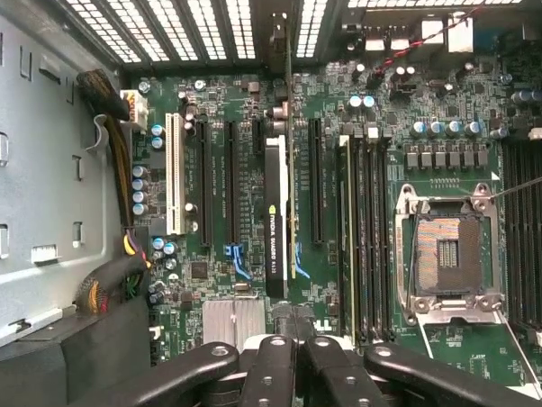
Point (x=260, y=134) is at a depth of 10.3in.
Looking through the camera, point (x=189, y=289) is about 10.2in away.
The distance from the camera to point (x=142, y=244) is 9.5in.
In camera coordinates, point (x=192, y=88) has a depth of 10.4in.
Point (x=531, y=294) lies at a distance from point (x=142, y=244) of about 11.1in.
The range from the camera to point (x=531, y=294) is 10.0in.
